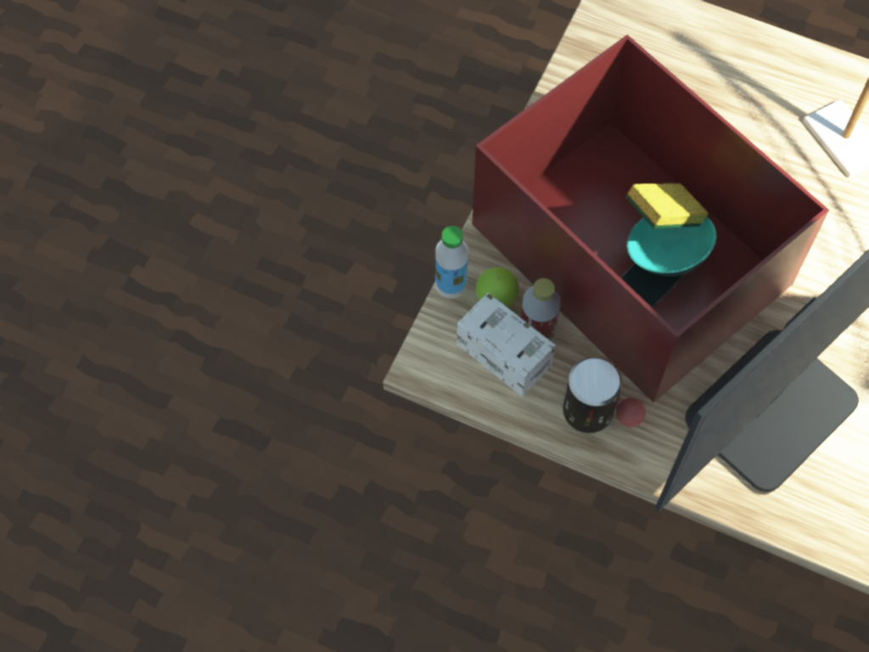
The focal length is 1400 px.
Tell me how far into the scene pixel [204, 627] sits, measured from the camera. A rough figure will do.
9 ft
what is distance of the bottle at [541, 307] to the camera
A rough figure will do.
7 ft
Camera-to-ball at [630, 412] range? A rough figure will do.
7 ft
